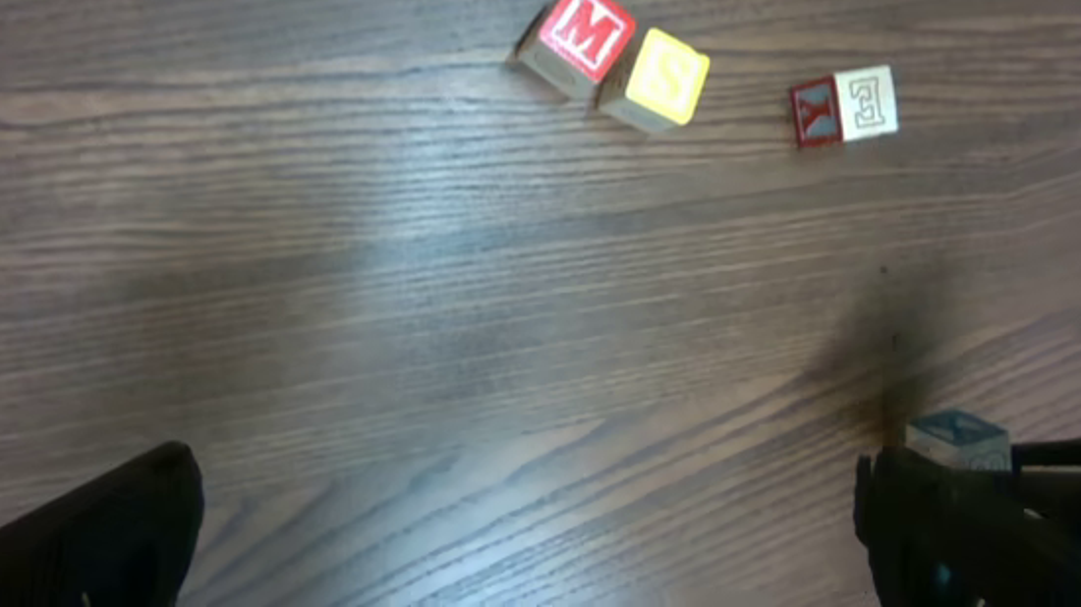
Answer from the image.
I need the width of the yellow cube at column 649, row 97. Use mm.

roughly 34 mm

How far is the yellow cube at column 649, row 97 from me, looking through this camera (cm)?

roughly 25 cm

